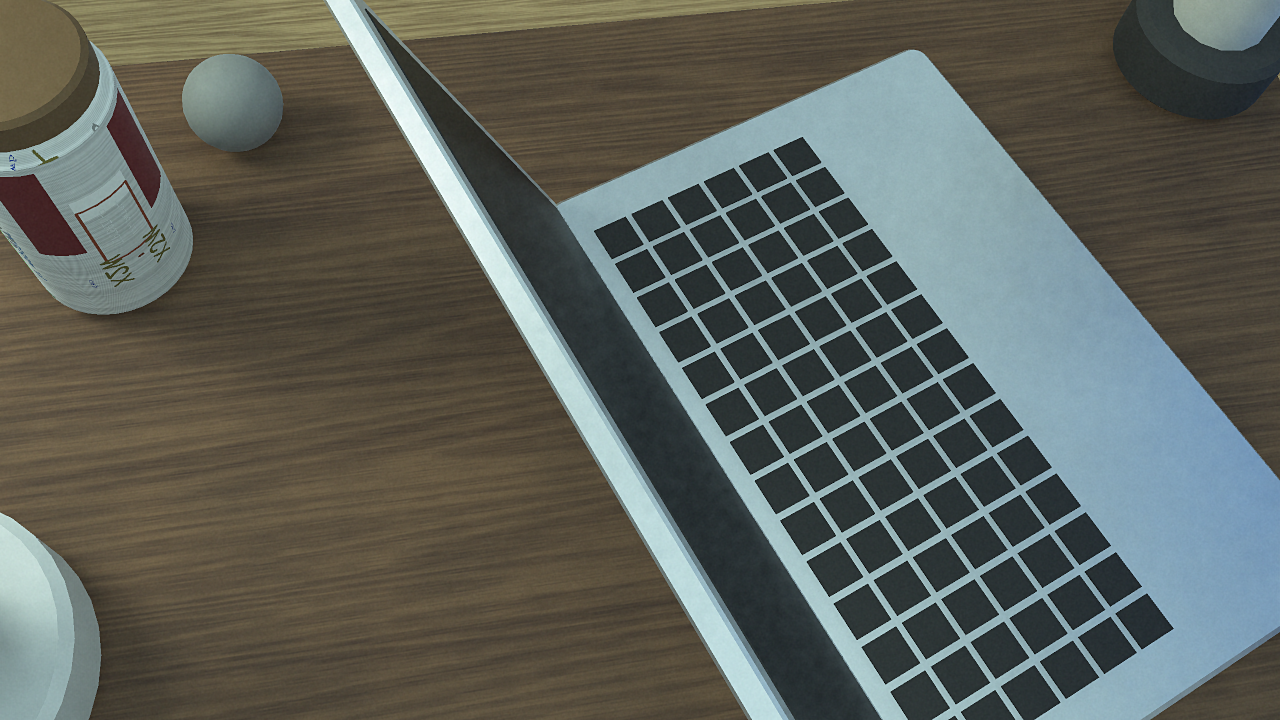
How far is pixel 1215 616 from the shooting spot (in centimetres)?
46.3

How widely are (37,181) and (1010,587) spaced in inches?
15.29

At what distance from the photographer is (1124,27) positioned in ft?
1.932

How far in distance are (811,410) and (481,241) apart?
0.702 feet

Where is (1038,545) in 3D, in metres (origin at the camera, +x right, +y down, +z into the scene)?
(0.158, 0.074, 0.471)

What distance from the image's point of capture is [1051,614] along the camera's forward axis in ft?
1.504

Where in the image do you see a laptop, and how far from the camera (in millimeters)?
(873, 406), 493 millimeters

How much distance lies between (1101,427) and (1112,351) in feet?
0.124

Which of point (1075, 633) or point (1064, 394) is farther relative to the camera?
point (1064, 394)

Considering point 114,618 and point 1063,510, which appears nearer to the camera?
point 114,618

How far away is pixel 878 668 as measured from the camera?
445 millimetres

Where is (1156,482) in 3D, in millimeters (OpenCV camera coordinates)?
(212, 50, 487)

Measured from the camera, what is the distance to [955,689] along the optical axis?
1.454 ft

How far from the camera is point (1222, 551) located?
18.72 inches

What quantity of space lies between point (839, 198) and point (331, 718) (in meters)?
0.308

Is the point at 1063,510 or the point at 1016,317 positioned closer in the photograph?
the point at 1063,510

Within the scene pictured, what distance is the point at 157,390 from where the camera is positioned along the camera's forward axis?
0.490 meters

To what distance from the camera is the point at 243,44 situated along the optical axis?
1565 mm
